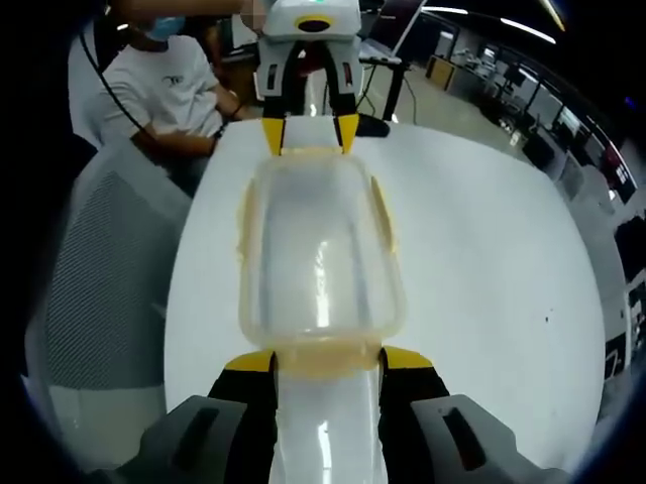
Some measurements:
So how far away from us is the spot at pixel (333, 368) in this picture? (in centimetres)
That's 11.4 cm.
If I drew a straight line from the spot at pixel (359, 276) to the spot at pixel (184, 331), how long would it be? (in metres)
approx 0.201 m
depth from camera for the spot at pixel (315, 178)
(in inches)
Roughly 8.3 in from the viewpoint.
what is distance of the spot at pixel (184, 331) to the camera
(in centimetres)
Its depth is about 19.0 cm.
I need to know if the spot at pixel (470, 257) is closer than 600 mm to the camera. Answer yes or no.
yes
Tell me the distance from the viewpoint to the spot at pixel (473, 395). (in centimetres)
16.9 cm or so.
